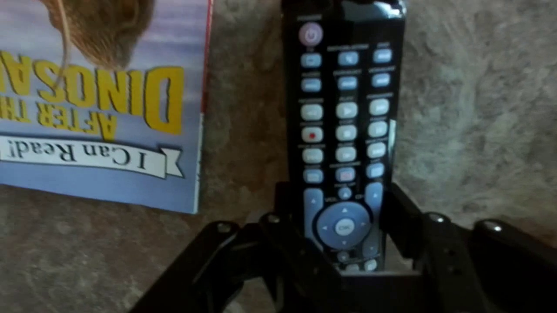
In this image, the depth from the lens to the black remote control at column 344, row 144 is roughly 13.2 cm.
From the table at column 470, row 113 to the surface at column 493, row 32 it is 3.6 cm.
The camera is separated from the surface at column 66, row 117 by 15.4 cm.
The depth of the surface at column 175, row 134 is 15.6 cm.
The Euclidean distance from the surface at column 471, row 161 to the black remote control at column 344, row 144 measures 7.9 cm.
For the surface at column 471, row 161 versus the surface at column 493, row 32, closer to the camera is the surface at column 493, row 32.
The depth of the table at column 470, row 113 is 15.3 cm.
